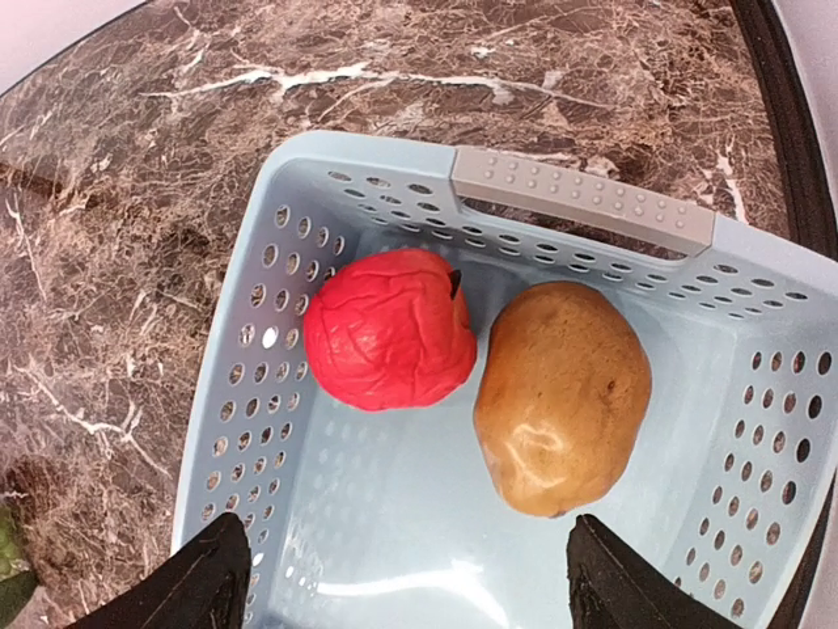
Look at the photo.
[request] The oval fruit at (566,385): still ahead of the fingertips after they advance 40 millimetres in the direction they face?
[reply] Yes
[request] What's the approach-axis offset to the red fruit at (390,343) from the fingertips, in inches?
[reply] About 2.7 inches
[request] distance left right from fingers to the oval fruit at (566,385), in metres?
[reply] Right by 0.052 metres
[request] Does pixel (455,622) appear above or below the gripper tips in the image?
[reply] Below
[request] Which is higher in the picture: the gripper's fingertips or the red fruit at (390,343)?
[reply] The red fruit at (390,343)
